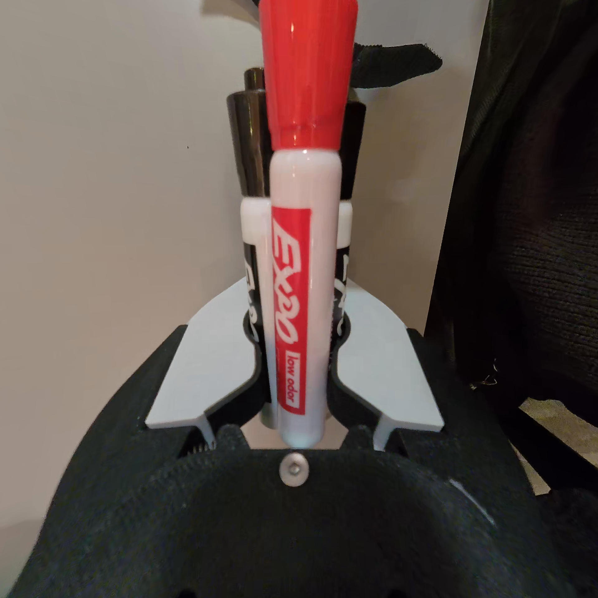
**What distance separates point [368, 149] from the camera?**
About 6.2 in.

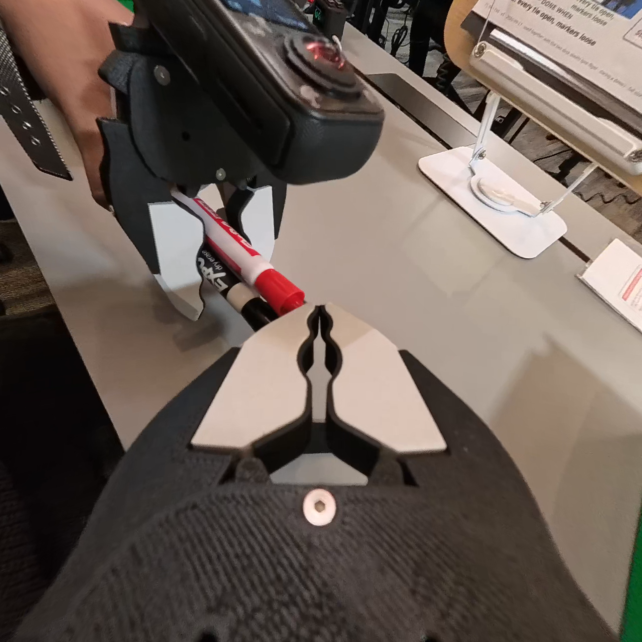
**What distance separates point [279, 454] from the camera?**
About 2.8 in.

